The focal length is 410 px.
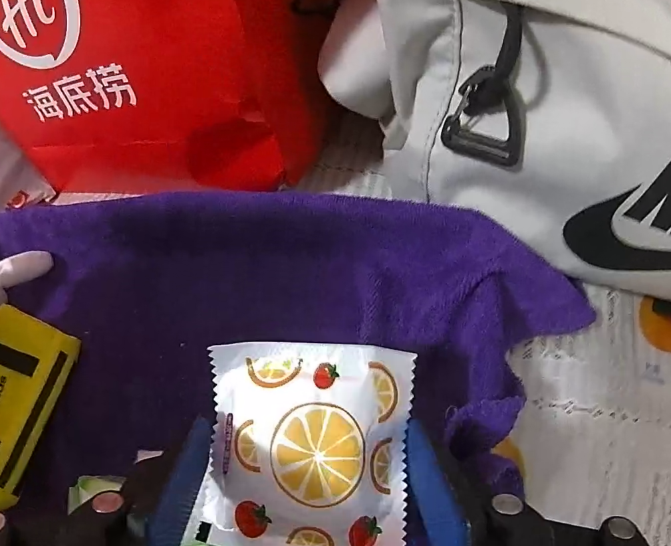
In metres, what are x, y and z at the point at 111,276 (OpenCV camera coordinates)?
(-0.130, 0.000, 0.215)

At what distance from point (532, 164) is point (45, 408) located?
24.2 centimetres

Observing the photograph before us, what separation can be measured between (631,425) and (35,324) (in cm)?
30.0

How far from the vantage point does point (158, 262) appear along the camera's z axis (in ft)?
0.701

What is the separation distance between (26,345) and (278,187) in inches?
6.34

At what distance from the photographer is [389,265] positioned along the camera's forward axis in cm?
18.4

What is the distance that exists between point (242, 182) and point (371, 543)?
0.609 ft

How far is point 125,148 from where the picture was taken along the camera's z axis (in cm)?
21.4

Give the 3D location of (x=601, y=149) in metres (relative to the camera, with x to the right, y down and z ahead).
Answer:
(0.100, -0.048, 0.126)

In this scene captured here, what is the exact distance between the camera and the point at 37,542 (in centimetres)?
5.2

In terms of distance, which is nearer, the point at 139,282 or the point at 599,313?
the point at 599,313

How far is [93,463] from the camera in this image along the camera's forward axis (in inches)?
6.08

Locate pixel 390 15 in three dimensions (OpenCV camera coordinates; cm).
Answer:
(2.4, -10.7, 14.5)

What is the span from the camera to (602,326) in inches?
6.88

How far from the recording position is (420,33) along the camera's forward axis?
147 millimetres

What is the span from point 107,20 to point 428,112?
0.489ft

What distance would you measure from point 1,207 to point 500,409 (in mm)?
379

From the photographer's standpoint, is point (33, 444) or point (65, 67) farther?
point (65, 67)

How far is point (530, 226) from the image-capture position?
0.165 m

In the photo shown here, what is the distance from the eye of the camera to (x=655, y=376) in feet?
0.511

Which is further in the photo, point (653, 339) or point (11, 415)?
point (653, 339)
